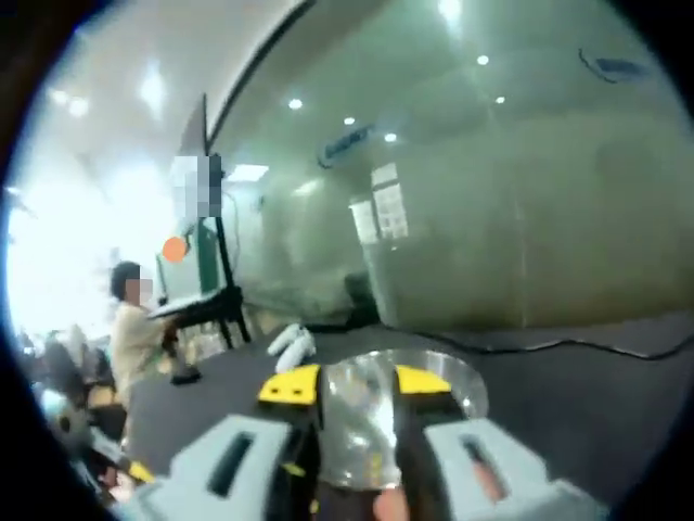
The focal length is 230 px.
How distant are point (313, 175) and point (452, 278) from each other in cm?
53.9

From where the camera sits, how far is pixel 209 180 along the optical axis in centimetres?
49.0

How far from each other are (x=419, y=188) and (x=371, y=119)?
0.232 m

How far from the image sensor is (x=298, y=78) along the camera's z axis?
659 millimetres

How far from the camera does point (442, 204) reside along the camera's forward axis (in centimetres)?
45.5

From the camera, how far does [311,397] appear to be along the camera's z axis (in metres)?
0.074

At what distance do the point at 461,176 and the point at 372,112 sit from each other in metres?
0.293

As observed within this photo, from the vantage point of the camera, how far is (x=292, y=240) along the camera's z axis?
2.891ft

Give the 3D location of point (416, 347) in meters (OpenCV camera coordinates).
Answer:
(0.129, 0.180, 0.449)

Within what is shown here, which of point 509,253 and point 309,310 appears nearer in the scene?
point 509,253

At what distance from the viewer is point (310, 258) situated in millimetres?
825

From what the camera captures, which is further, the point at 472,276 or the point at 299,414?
the point at 472,276

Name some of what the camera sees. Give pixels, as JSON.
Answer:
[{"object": "steel bowl", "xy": [362, 436]}]

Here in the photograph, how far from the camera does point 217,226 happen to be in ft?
2.492

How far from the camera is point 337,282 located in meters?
0.755

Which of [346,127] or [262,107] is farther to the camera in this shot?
[262,107]

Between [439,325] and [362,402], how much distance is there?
35.4 cm

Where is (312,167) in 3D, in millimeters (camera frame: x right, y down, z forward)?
(-144, -317, 709)
